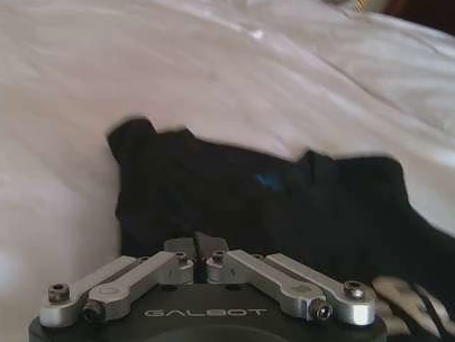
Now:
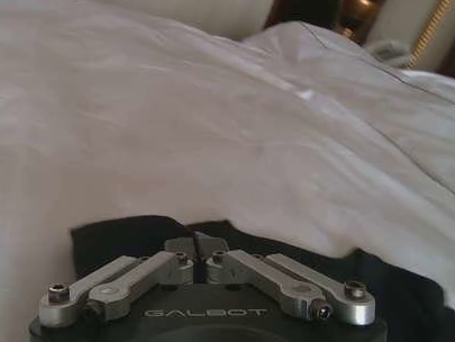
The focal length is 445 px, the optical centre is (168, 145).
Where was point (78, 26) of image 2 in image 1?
out of view
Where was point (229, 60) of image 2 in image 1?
[179, 7]
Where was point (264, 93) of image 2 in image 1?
[215, 32]
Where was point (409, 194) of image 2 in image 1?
[358, 109]
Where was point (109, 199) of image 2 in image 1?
[65, 116]
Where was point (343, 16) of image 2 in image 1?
out of view
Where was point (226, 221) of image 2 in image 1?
[182, 129]
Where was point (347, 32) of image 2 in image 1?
out of view
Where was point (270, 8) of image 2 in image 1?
out of view
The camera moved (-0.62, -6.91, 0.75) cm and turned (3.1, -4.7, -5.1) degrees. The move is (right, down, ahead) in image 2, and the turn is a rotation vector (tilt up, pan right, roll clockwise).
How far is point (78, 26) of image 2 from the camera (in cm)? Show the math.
In image 1: out of view, so can't triangulate
Estimated depth ≈ 98.1 cm
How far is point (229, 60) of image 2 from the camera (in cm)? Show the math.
In image 1: (179, 7)
Lens distortion: small
With the camera's turn undone = (179, 7) rotated by (-3.1, 4.7, 5.1) degrees = (226, 35)
Disparity in y = 35 − 60 = -25 px
Pixels from centre = 35 − 145 = -110 px
Depth = (focal length × move down − pixels from centre × move ahead) / disparity = (445 × (-6.91) − (-110) × 0.75) / (-25) = (-3074.95 − (-82.5)) / (-25) = -2992.45 / (-25) = 119.7 cm
